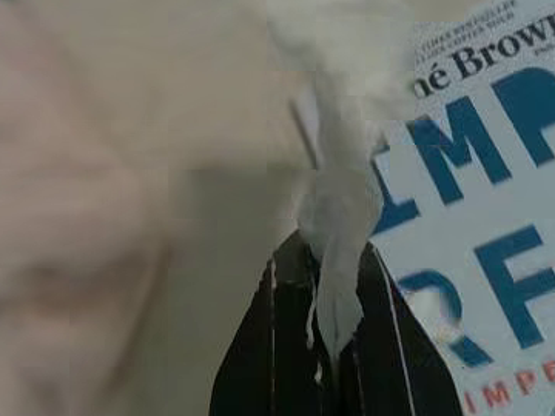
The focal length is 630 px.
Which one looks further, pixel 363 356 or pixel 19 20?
pixel 19 20

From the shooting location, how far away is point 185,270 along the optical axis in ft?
0.851

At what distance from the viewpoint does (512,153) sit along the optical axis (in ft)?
0.812

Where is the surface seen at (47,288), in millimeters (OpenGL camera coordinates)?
(-85, -29, -234)

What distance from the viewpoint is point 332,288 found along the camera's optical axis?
0.085m

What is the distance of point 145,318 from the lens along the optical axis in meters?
0.255

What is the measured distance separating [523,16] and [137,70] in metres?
0.174

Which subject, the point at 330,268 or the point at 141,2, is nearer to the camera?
the point at 330,268

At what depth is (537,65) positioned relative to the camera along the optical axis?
257 millimetres

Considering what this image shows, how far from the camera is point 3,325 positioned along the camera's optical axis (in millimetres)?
236

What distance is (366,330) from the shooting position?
81 mm

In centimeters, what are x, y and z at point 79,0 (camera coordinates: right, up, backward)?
(-9.9, 10.3, -30.2)

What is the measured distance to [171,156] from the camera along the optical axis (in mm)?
272

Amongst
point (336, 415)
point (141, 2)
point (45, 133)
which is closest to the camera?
point (336, 415)

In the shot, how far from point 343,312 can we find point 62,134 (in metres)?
0.184

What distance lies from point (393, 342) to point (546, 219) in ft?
0.591

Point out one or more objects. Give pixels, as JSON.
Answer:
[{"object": "crumpled white tissue", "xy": [332, 68]}]

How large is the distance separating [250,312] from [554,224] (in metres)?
0.186
